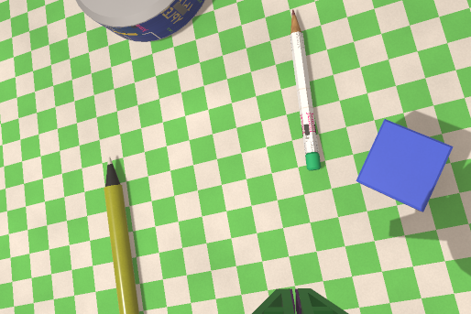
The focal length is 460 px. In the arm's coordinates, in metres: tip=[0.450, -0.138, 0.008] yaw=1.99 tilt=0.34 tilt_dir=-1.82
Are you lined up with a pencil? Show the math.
Pencil: pixel (304, 96)
Going straight down, the gripper lands at: (326, 268)
Offset right in the image ≈ -0.006 m
Offset up in the image ≈ 0.091 m
Image right, in the arm's axes = (cos(yaw), sin(yaw)) = (cos(1.99), sin(1.99)) = (-0.407, 0.913)
Image up, in the arm's axes = (-sin(yaw), cos(yaw)) = (-0.913, -0.407)
Move = offset right * image right + offset up * image up = -0.006 * (-0.407, 0.913) + 0.091 * (-0.913, -0.407) = (-0.081, -0.043) m
Goal = tip + move = (0.450, -0.138) + (-0.081, -0.043) = (0.369, -0.181) m
Distance to move = sqrt((-0.081)^2 + (-0.043)^2) = 0.092 m
Lined up (within 0.02 m)? 0.092 >= 0.02, so no
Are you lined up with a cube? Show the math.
Cube: pixel (404, 165)
Going straight down, the gripper lands at: (326, 268)
Offset right in the image ≈ 0.042 m
Offset up in the image ≈ 0.050 m
Image right, in the arm's axes = (cos(yaw), sin(yaw)) = (cos(1.99), sin(1.99)) = (-0.407, 0.913)
Image up, in the arm's axes = (-sin(yaw), cos(yaw)) = (-0.913, -0.407)
Move = offset right * image right + offset up * image up = 0.042 * (-0.407, 0.913) + 0.050 * (-0.913, -0.407) = (-0.063, 0.018) m
Goal = tip + move = (0.450, -0.138) + (-0.063, 0.018) = (0.387, -0.120) m
Distance to move = sqrt((-0.063)^2 + 0.018^2) = 0.066 m
Lined up (within 0.02 m)? 0.066 >= 0.02, so no
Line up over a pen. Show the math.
Pen: pixel (122, 259)
Going straight down, the gripper lands at: (326, 268)
Offset right in the image ≈ -0.116 m
Offset up in the image ≈ 0.005 m
Image right, in the arm's axes = (cos(yaw), sin(yaw)) = (cos(1.99), sin(1.99)) = (-0.407, 0.913)
Image up, in the arm's axes = (-sin(yaw), cos(yaw)) = (-0.913, -0.407)
Move = offset right * image right + offset up * image up = -0.116 * (-0.407, 0.913) + 0.005 * (-0.913, -0.407) = (0.043, -0.108) m
Goal = tip + move = (0.450, -0.138) + (0.043, -0.108) = (0.493, -0.246) m
Distance to move = sqrt(0.043^2 + (-0.108)^2) = 0.116 m
Lined up before the move (within 0.02 m)? 0.116 >= 0.02, so no
